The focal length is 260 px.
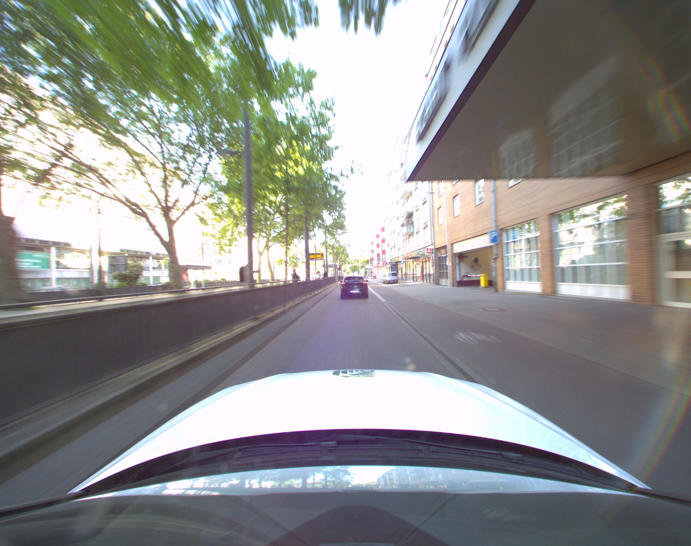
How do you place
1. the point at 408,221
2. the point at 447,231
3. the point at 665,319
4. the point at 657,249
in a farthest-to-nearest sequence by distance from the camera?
the point at 408,221
the point at 447,231
the point at 657,249
the point at 665,319

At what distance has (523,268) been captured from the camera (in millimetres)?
14184

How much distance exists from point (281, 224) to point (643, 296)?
130 ft

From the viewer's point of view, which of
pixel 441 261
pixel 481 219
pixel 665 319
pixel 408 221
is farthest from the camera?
pixel 408 221

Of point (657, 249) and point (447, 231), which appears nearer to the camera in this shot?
point (657, 249)

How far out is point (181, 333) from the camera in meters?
3.80

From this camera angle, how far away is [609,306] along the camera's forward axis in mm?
8661

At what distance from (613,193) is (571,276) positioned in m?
3.89

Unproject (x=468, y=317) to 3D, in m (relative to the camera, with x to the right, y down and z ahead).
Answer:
(3.76, 1.45, 8.24)

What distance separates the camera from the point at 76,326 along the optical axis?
2389 mm

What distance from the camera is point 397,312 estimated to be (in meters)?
10.2

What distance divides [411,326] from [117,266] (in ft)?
134

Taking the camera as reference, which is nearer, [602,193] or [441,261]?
[602,193]

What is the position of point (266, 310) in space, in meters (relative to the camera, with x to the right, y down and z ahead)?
(-2.43, 1.13, 7.51)

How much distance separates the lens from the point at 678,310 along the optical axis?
7.36 m

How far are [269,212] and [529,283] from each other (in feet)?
45.0

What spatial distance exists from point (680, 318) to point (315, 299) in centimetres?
1316

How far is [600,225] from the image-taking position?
33.6 feet

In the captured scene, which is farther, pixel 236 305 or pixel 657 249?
pixel 657 249

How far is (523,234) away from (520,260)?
141 centimetres

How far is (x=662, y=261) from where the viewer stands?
314 inches

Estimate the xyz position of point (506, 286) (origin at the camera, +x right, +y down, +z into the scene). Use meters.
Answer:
(9.52, 0.89, 15.78)

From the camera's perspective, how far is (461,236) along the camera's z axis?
21.2 meters
